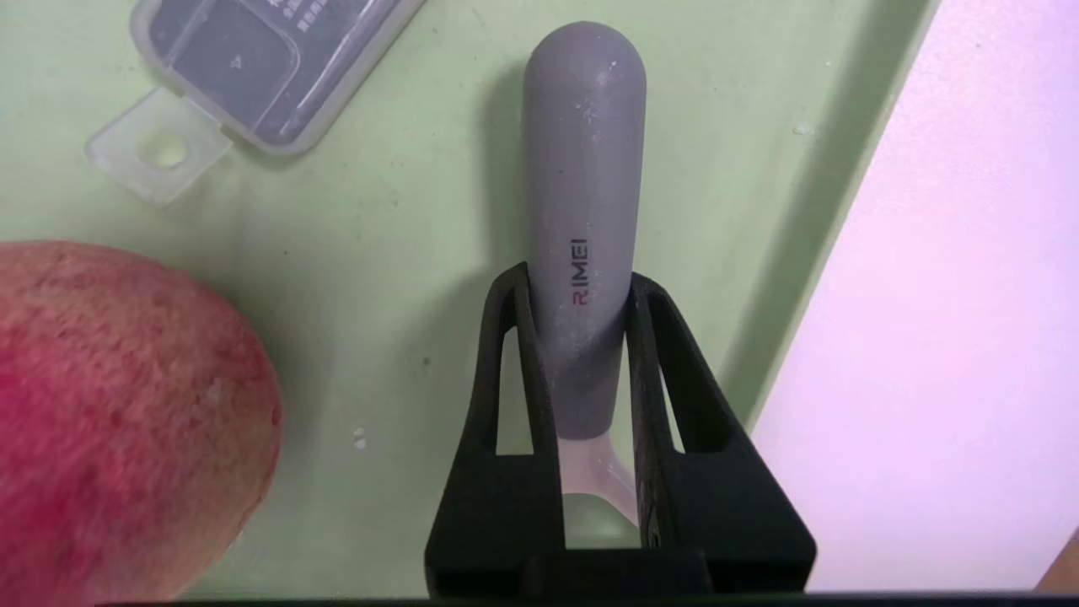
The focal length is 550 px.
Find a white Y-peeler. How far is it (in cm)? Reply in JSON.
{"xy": [583, 169], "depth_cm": 11.6}
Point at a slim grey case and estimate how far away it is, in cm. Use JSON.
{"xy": [261, 58], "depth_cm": 10.7}
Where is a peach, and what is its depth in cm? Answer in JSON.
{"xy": [117, 421], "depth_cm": 8.3}
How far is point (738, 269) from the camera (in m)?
0.140
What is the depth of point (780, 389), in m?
0.154
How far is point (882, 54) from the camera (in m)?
0.122
